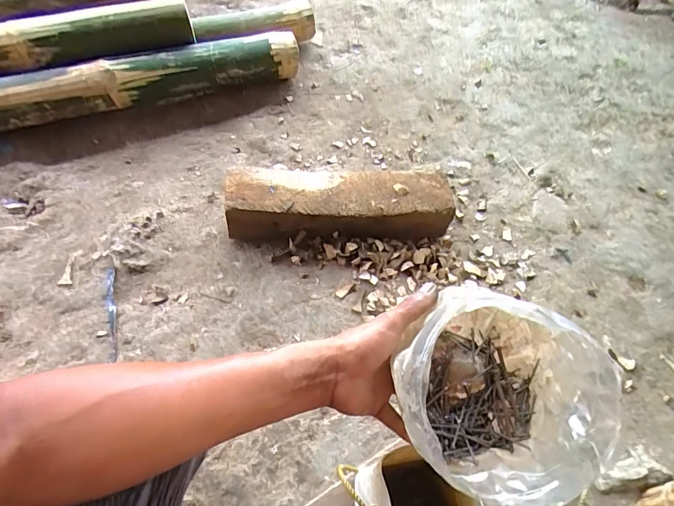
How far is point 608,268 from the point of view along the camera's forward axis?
0.878m

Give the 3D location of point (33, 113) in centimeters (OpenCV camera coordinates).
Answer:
(-67.9, -31.2, 93.1)

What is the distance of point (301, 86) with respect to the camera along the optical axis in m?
1.169

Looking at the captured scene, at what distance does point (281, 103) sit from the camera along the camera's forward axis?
1128mm

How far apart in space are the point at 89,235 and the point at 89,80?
38.3 cm

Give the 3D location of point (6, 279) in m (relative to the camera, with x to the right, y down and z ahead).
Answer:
(-0.611, 0.048, 0.770)

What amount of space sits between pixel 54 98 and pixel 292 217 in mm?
657

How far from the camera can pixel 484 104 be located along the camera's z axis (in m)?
1.173

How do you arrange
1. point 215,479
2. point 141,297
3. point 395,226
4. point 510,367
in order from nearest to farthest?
point 510,367 < point 215,479 < point 141,297 < point 395,226

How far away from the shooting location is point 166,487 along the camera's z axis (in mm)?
337

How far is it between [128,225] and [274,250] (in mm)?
287

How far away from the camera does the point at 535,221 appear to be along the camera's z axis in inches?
37.00

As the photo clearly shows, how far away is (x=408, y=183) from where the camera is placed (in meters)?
0.827

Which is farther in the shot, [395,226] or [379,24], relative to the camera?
[379,24]

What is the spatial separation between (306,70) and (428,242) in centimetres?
65.4

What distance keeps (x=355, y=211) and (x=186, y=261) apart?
1.110ft

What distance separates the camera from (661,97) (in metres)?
1.250

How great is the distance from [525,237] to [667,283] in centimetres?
29.1

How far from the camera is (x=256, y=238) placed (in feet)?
2.678

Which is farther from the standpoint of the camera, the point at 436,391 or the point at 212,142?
the point at 212,142

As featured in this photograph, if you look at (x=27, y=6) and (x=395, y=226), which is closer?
(x=395, y=226)

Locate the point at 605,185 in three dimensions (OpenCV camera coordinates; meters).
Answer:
(0.667, -0.167, 1.033)

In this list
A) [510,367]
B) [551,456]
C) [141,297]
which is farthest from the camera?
[141,297]
